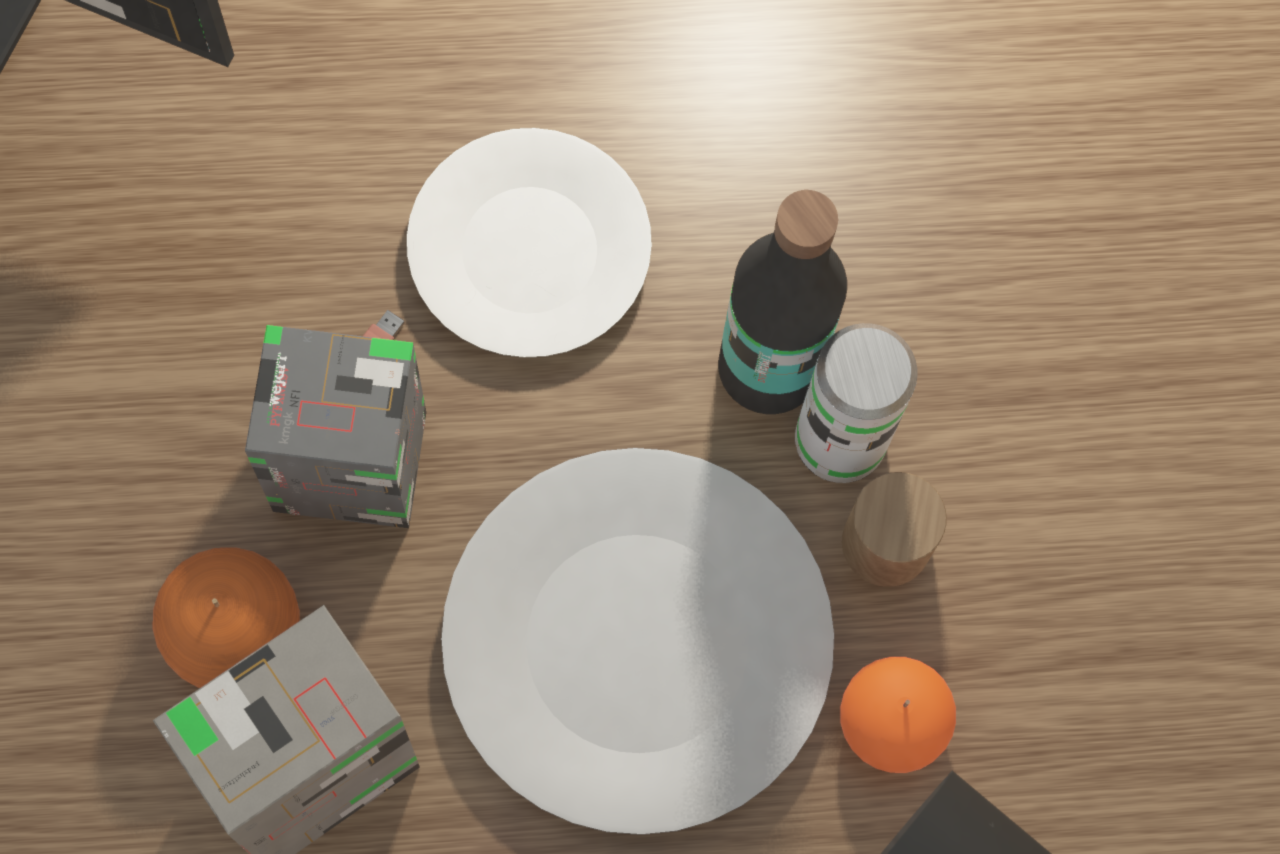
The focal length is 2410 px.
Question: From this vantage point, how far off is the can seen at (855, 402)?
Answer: 1.25 m

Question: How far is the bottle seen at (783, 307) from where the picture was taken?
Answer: 1.24 m

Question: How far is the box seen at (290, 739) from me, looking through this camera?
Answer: 1.16 m

